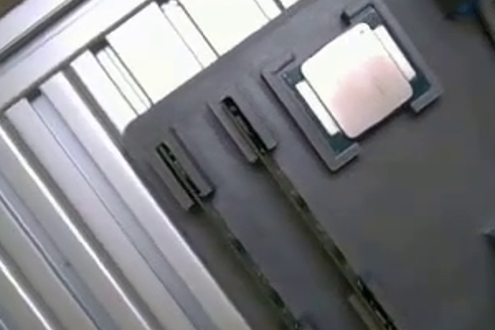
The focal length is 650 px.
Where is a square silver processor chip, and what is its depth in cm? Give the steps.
Position in the image: (360, 75)
Endpoints: (321, 104), (399, 52)
Span in pixels = √((399 - 321)² + (104 - 52)²) = 94 px
Actual span ≈ 4.4 cm
Distance from the camera = focal length × actual span / span in pixels = 650 × 4.4 / 94 = 30.4 cm
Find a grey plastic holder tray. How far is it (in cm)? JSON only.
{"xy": [396, 205], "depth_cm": 31.2}
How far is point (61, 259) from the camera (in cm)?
32.4
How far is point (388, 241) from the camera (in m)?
0.313
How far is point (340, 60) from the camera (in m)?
0.295
